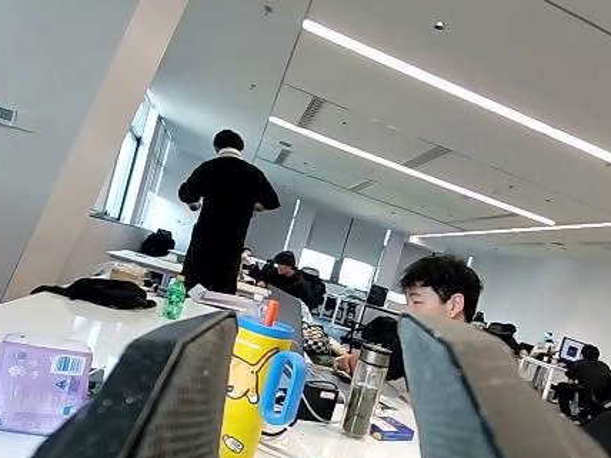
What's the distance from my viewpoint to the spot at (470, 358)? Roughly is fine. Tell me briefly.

The z-distance from the camera to the spot at (470, 358) is 7 cm.

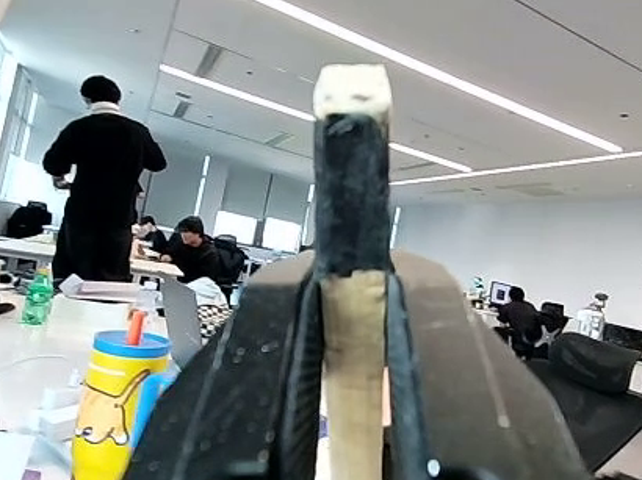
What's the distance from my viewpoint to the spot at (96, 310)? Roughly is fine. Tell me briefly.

The z-distance from the camera to the spot at (96, 310) is 145 cm.

